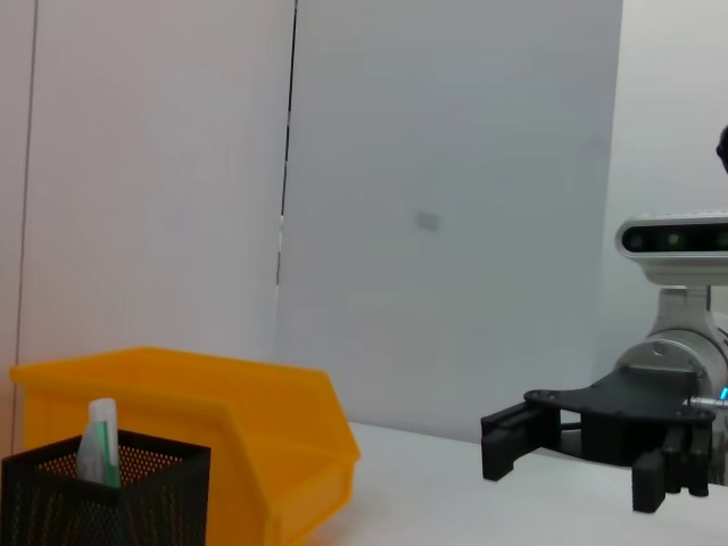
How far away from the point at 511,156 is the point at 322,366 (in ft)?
1.15

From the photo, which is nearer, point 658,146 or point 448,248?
point 448,248

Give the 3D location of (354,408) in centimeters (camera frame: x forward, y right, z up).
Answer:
(87.6, -0.3, -16.9)

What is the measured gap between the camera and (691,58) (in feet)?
7.02

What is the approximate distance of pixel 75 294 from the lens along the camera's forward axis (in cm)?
60.0

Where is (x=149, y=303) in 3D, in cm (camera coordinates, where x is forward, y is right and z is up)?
(68.6, -20.4, -2.7)

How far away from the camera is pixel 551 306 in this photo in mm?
794

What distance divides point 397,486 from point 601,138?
1.445 ft

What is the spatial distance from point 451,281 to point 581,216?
0.17 m

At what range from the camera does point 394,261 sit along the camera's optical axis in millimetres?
857

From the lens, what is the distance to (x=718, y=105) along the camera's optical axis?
212.0 centimetres

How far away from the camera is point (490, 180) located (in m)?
0.81

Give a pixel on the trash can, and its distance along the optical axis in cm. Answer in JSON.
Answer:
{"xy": [263, 420], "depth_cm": 55.1}

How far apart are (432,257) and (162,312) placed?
1.065 feet

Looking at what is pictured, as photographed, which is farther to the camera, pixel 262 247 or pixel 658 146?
pixel 658 146

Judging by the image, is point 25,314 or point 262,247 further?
point 262,247

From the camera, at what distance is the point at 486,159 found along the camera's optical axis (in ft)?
2.68

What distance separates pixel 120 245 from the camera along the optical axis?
0.64 metres
